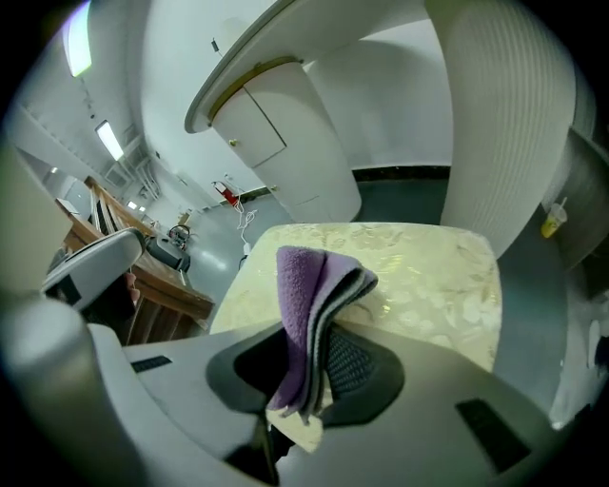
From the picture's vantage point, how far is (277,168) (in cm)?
45.8

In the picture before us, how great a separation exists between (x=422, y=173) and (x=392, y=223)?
2.671ft

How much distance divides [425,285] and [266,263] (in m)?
0.18

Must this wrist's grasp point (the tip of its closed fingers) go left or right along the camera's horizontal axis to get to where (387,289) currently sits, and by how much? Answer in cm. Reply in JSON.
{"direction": "right", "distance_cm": 7.4}

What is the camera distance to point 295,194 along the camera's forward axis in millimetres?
550

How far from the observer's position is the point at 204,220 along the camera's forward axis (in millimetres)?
2875

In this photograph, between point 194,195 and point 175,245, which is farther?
point 194,195

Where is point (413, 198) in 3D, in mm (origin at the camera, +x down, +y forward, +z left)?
(-253, 621, -551)

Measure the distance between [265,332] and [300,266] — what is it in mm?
44

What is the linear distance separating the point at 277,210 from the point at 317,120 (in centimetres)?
91.5

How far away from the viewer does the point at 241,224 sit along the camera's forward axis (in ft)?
4.94

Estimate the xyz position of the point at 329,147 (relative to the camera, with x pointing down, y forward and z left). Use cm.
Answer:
(-35.8, 45.3, -8.3)

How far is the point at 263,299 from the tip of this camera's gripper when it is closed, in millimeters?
76

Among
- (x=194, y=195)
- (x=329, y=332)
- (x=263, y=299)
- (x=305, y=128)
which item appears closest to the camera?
(x=329, y=332)

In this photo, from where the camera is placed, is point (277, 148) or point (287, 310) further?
point (277, 148)

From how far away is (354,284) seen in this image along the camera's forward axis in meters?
0.08

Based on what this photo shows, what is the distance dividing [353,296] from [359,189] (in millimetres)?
914

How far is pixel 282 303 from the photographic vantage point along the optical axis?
0.09m

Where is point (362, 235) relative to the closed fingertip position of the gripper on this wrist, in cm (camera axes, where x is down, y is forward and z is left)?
(-6.6, 4.3, -6.7)

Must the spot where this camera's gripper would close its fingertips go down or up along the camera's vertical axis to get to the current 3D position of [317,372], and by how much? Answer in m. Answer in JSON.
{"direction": "down", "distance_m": 0.031}

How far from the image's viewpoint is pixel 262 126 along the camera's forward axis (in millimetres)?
339

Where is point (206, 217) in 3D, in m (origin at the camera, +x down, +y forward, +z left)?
(-0.699, 2.914, 2.333)

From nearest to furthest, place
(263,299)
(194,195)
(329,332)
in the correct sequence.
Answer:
(329,332)
(263,299)
(194,195)

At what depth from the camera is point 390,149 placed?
61.1 centimetres

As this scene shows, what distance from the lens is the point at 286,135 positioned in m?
0.37

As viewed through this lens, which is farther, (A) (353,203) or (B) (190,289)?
(B) (190,289)

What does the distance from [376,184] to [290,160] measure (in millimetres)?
619
